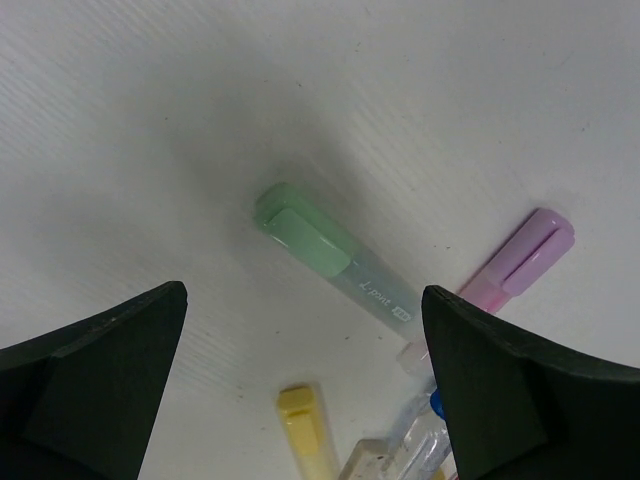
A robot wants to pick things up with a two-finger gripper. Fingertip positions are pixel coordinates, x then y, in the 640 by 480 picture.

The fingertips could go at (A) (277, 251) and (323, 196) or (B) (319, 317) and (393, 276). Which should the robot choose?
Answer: A

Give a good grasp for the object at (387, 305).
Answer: [[302, 280], [379, 231]]

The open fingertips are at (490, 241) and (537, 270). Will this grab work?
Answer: Yes

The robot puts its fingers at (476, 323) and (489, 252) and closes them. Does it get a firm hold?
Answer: No

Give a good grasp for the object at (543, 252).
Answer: [[479, 230], [543, 282]]

